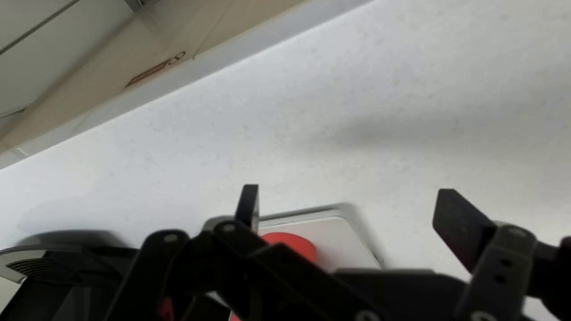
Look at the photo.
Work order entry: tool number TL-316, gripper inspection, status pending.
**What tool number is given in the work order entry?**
TL-316

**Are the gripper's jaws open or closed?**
Open

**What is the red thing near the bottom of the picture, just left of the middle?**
It is a rounded red part on a flat, light-coloured item, partly hidden by the gripper.

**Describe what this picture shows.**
A black gripper is held over a pale, lightly speckled surface, with a flat light-coloured item bearing a round red part below it and a beige area beyond the surface's edge.

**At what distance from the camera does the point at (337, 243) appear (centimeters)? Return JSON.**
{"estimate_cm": 31.2}

